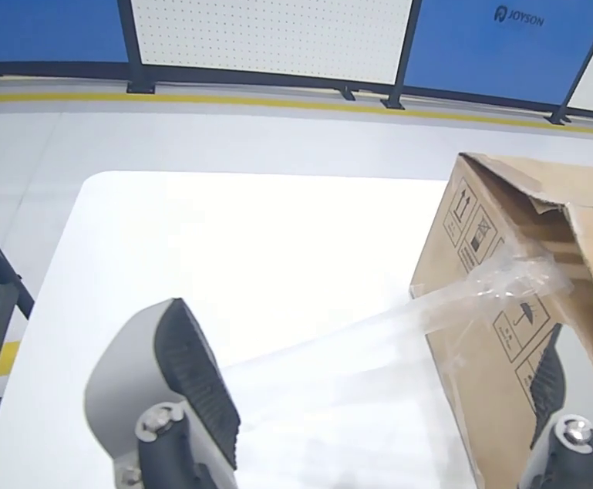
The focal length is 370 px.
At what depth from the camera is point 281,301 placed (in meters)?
0.38

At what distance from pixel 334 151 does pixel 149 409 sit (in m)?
2.06

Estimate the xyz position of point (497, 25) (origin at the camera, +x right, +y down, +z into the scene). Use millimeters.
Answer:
(1257, -1401, 2328)

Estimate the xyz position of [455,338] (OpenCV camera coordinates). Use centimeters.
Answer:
(13.6, 7.9, 29.4)

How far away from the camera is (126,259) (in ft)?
1.37

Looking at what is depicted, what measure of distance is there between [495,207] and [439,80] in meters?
2.65

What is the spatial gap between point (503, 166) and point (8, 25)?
2.58 meters

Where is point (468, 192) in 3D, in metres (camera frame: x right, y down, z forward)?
(0.137, -0.044, 0.286)

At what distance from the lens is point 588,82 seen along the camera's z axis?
2634mm

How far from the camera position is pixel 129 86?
234.6 centimetres

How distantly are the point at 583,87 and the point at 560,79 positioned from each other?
27.3 cm

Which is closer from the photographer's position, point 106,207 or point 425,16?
point 106,207

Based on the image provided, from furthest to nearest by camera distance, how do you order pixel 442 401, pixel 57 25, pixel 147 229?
pixel 57 25, pixel 147 229, pixel 442 401

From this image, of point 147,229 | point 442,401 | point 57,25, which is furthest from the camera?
point 57,25

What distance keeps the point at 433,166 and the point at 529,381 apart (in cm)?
201.6

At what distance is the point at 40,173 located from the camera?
168.6cm

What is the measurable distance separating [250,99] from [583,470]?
2.52 meters

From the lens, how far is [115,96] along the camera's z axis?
2.27 meters

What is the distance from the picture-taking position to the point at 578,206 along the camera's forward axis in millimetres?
188

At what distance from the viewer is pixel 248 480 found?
0.25m

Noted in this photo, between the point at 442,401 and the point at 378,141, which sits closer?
the point at 442,401

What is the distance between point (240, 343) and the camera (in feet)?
1.13

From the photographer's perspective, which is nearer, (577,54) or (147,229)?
(147,229)
